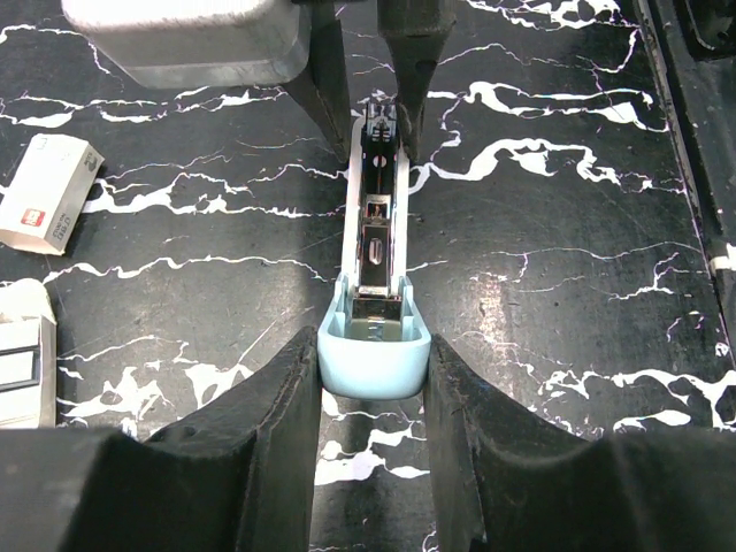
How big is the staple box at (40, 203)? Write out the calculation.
Physical size ≈ 5.9 cm
Endpoints: (21, 250), (69, 136)
Size in pixels = √((69 - 21)² + (250 - 136)²) = 124 px
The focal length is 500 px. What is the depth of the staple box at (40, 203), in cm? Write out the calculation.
Depth = focal length · physical size / size in pixels = 500 · 5.9 / 124 = 23.8 cm
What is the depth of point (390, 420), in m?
0.216
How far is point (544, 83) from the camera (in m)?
0.282
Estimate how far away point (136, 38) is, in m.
0.088
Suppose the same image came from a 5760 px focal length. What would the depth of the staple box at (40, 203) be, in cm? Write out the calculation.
Depth = focal length · physical size / size in pixels = 5760 · 5.9 / 124 = 274.1 cm
